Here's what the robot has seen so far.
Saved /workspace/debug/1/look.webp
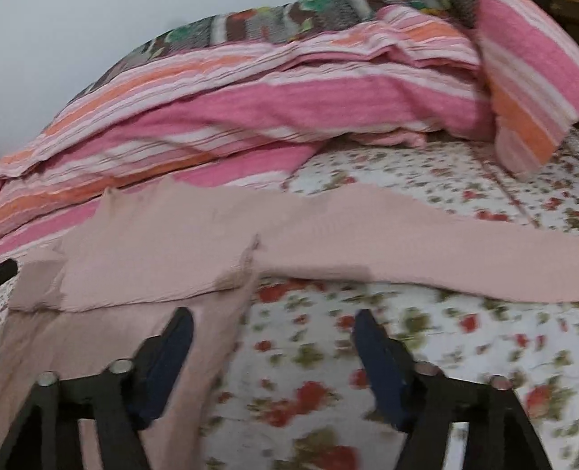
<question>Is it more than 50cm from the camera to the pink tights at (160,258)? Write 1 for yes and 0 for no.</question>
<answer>0</answer>
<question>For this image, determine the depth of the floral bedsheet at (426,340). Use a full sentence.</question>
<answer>The range from the camera to the floral bedsheet at (426,340) is 13.4cm.</answer>
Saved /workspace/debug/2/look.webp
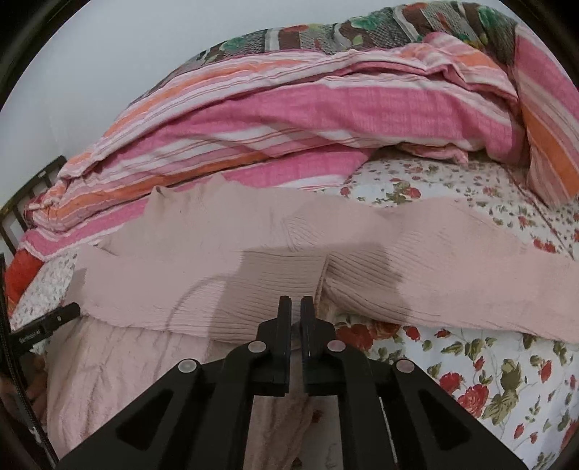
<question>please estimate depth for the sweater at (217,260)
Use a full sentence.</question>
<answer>The image puts the sweater at (217,260) at a depth of 18.1cm.</answer>
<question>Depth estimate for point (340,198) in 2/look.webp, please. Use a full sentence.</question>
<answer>Point (340,198) in 2/look.webp lies at roughly 22.0cm from the camera.</answer>
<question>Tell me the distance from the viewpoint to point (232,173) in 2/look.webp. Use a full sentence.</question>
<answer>In camera coordinates, point (232,173) in 2/look.webp has a depth of 31.4cm.</answer>
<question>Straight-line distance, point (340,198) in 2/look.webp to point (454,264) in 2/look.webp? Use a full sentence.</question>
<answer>The segment joining point (340,198) in 2/look.webp and point (454,264) in 2/look.webp has a length of 13.0cm.</answer>
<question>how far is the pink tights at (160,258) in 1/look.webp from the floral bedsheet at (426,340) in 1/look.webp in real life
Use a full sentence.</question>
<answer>A string stretched from the floral bedsheet at (426,340) in 1/look.webp to the pink tights at (160,258) in 1/look.webp would measure 23.8cm.</answer>
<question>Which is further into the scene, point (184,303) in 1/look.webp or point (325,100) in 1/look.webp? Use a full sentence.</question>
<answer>Between point (184,303) in 1/look.webp and point (325,100) in 1/look.webp, the object deeper in the scene is point (325,100) in 1/look.webp.</answer>
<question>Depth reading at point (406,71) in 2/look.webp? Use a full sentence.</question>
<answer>Measured from the camera, point (406,71) in 2/look.webp is 19.7cm away.</answer>
